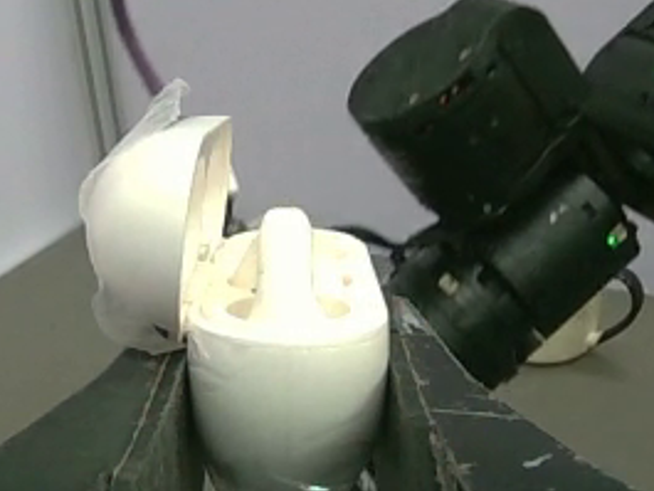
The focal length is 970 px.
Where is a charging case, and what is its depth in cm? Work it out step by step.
Position in the image: (275, 307)
Opposite edges: (126, 142), (364, 467)
Size in pixels = sqrt((364 - 126)**2 + (467 - 142)**2) = 403 px
Actual size ~ 4.8 cm
Distance from the camera = focal length * actual size / size in pixels = 970 * 4.8 / 403 = 11.6 cm
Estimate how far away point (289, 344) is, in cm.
10.7
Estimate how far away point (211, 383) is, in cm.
11.1
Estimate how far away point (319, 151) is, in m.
0.976
